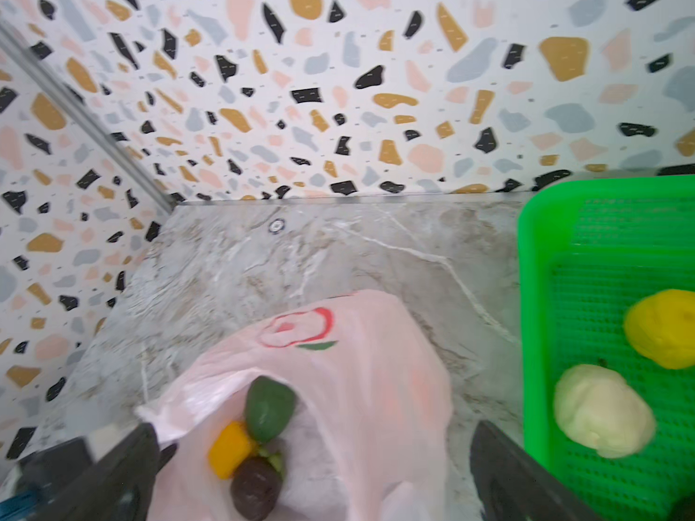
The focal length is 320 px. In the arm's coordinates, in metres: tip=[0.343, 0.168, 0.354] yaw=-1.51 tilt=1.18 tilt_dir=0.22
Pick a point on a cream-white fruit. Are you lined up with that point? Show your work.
Cream-white fruit: pixel (601, 411)
Going straight down, the gripper lands at: (426, 505)
Offset right in the image ≈ 0.169 m
Offset up in the image ≈ 0.054 m
Image right, in the arm's axes = (cos(yaw), sin(yaw)) = (cos(-1.51), sin(-1.51)) = (0.061, -0.998)
Image up, in the arm's axes = (-sin(yaw), cos(yaw)) = (0.998, 0.061)
Move = offset right * image right + offset up * image up = 0.169 * (0.061, -0.998) + 0.054 * (0.998, 0.061) = (0.064, -0.165) m
Goal = tip + move = (0.343, 0.168) + (0.064, -0.165) = (0.407, 0.003) m
Length of the move = sqrt(0.064^2 + (-0.165)^2) = 0.177 m
Lined up (within 0.02 m)? 0.177 >= 0.02, so no
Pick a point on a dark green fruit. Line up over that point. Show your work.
Dark green fruit: pixel (269, 409)
Going straight down, the gripper lands at: (426, 505)
Offset right in the image ≈ -0.170 m
Offset up in the image ≈ 0.095 m
Image right, in the arm's axes = (cos(yaw), sin(yaw)) = (cos(-1.51), sin(-1.51)) = (0.061, -0.998)
Image up, in the arm's axes = (-sin(yaw), cos(yaw)) = (0.998, 0.061)
Move = offset right * image right + offset up * image up = -0.170 * (0.061, -0.998) + 0.095 * (0.998, 0.061) = (0.084, 0.175) m
Goal = tip + move = (0.343, 0.168) + (0.084, 0.175) = (0.427, 0.343) m
Length of the move = sqrt(0.084^2 + 0.175^2) = 0.194 m
Lined up before moving (within 0.02 m)? 0.194 >= 0.02, so no
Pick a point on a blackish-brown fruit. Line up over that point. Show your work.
Blackish-brown fruit: pixel (257, 489)
Going straight down, the gripper lands at: (426, 505)
Offset right in the image ≈ -0.181 m
Offset up in the image ≈ 0.017 m
Image right, in the arm's axes = (cos(yaw), sin(yaw)) = (cos(-1.51), sin(-1.51)) = (0.061, -0.998)
Image up, in the arm's axes = (-sin(yaw), cos(yaw)) = (0.998, 0.061)
Move = offset right * image right + offset up * image up = -0.181 * (0.061, -0.998) + 0.017 * (0.998, 0.061) = (0.006, 0.182) m
Goal = tip + move = (0.343, 0.168) + (0.006, 0.182) = (0.349, 0.350) m
Length of the move = sqrt(0.006^2 + 0.182^2) = 0.182 m
Lined up before moving (within 0.02 m)? 0.182 >= 0.02, so no
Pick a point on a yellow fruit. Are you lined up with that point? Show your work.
Yellow fruit: pixel (677, 327)
Going straight down, the gripper lands at: (426, 505)
Offset right in the image ≈ 0.260 m
Offset up in the image ≈ 0.114 m
Image right, in the arm's axes = (cos(yaw), sin(yaw)) = (cos(-1.51), sin(-1.51)) = (0.061, -0.998)
Image up, in the arm's axes = (-sin(yaw), cos(yaw)) = (0.998, 0.061)
Move = offset right * image right + offset up * image up = 0.260 * (0.061, -0.998) + 0.114 * (0.998, 0.061) = (0.130, -0.253) m
Goal = tip + move = (0.343, 0.168) + (0.130, -0.253) = (0.473, -0.085) m
Length of the move = sqrt(0.130^2 + (-0.253)^2) = 0.284 m
Lined up (within 0.02 m)? 0.284 >= 0.02, so no
